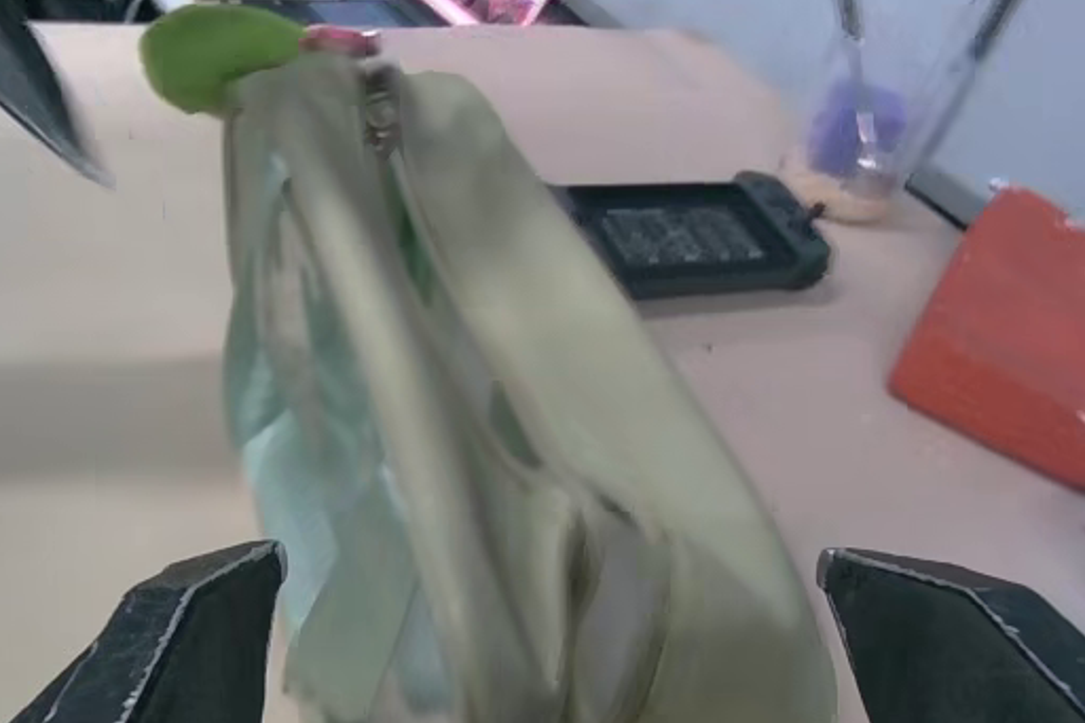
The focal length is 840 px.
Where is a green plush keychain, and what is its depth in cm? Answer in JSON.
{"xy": [216, 56], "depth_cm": 25.0}
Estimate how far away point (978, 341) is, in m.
0.437
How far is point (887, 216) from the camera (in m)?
0.614
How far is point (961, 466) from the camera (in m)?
0.429
